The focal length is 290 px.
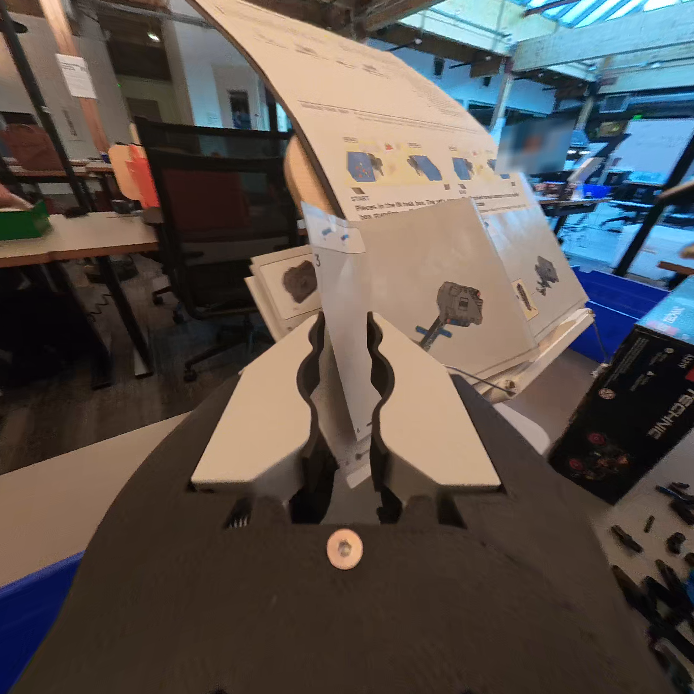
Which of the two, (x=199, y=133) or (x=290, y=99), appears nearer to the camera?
(x=290, y=99)

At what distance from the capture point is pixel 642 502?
1.060 feet

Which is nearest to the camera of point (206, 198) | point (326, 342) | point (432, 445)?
point (432, 445)

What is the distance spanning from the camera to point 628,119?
4.90m

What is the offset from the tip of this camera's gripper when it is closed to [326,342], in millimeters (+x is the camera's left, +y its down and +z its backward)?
(12, 13, -8)

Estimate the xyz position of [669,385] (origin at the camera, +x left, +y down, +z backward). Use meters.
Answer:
(-0.277, 0.033, -0.250)

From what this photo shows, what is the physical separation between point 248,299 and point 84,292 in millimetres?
1926

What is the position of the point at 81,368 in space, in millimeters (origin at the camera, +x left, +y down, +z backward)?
(1423, 115, -1563)

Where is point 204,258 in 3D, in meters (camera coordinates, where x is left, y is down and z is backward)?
(0.544, -0.337, -1.110)

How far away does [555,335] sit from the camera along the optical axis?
0.26m

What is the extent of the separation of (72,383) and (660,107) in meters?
8.01

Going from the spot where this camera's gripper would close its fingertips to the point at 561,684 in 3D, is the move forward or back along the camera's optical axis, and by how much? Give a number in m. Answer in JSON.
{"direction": "back", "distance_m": 0.115}

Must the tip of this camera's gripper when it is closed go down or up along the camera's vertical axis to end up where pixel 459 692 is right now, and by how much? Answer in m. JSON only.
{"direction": "down", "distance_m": 0.058}

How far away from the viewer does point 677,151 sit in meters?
3.90

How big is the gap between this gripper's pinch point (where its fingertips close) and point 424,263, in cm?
8.3

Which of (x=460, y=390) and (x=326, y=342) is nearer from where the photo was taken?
(x=460, y=390)

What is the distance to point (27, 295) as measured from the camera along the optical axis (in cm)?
133.2

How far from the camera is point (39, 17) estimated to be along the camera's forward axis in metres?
3.83

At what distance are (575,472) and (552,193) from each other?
130.19 inches

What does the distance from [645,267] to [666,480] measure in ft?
12.51

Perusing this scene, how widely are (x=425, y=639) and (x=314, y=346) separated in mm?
88

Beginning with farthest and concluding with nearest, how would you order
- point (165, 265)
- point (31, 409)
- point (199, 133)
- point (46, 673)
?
point (31, 409)
point (165, 265)
point (199, 133)
point (46, 673)

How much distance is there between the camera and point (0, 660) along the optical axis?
0.17 meters

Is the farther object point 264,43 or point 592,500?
point 592,500

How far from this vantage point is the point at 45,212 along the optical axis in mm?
1296

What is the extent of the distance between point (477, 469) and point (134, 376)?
1864mm

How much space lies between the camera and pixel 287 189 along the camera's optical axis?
104.8 centimetres
